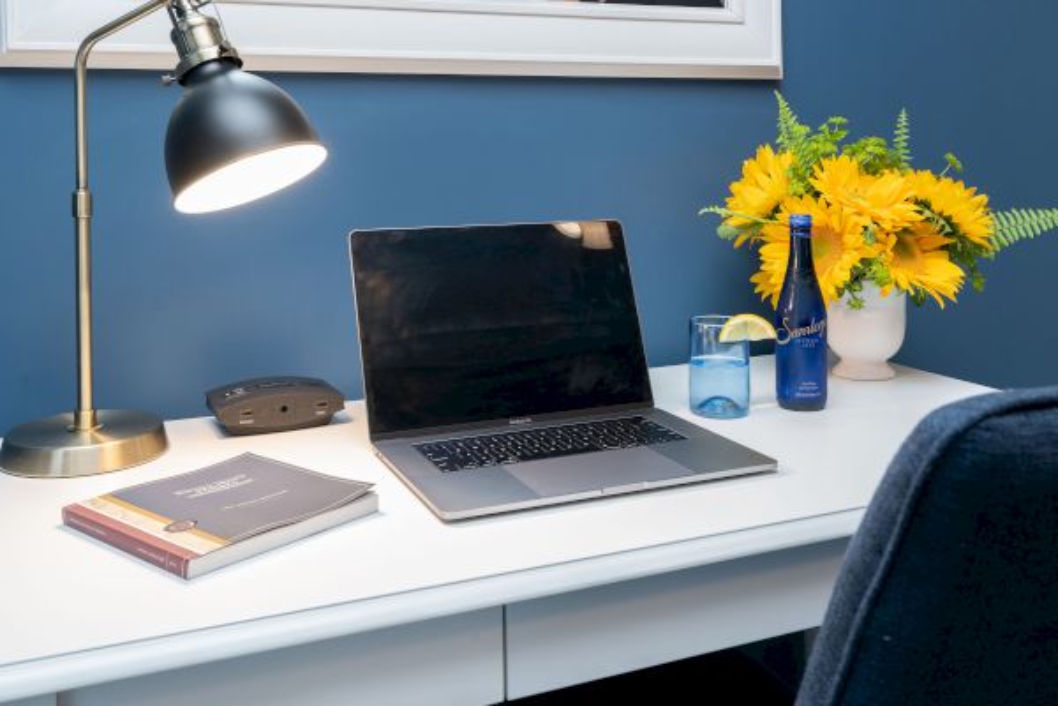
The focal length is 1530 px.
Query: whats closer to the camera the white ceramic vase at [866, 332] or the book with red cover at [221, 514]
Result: book with red cover
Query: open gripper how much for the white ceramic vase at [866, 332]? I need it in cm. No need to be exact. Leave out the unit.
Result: 12
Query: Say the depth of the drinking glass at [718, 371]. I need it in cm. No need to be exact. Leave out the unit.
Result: 166
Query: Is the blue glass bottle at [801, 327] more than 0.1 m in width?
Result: No.
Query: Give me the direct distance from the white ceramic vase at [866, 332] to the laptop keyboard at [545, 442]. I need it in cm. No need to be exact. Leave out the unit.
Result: 46
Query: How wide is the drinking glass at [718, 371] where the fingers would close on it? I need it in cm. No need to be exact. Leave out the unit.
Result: 6
